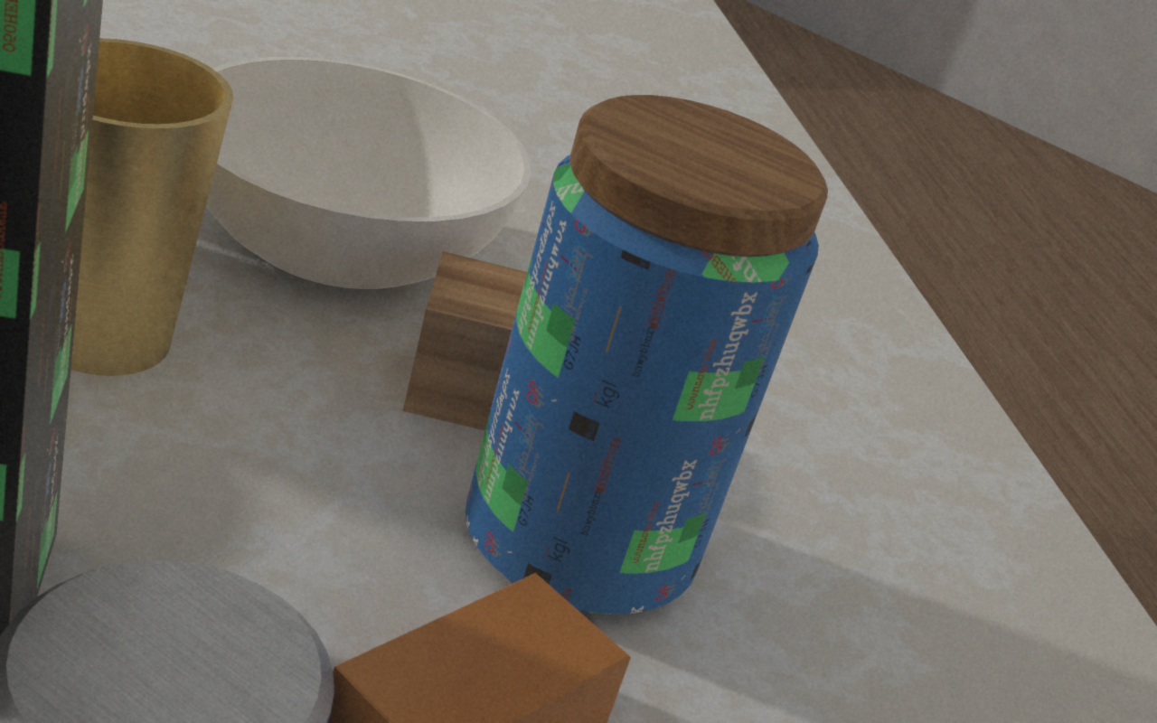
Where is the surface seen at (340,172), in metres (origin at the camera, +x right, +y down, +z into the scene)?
(-0.108, -0.086, 0.681)

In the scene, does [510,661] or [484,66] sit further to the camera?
[484,66]

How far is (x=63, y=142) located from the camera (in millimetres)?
344

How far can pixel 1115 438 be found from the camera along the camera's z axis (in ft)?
6.497

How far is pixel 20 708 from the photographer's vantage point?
14.08 inches

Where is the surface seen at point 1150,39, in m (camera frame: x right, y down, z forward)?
(1.041, -0.587, 2.745)

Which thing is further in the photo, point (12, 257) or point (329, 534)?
point (329, 534)

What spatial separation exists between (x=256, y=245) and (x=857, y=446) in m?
0.255

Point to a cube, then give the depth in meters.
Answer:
[464,340], 0.542 meters

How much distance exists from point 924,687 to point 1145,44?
2527 millimetres

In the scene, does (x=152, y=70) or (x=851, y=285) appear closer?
(x=152, y=70)

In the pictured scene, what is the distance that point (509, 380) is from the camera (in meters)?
0.470

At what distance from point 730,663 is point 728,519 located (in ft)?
0.254

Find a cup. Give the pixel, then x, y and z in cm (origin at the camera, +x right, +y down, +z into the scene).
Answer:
(144, 201), at (-14.1, -5.2, 49.1)

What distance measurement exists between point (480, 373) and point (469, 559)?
79mm

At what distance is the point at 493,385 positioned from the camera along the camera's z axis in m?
0.551

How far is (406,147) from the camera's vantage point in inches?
27.00

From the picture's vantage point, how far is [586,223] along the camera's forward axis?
42.6cm

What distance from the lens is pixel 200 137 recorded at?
489mm
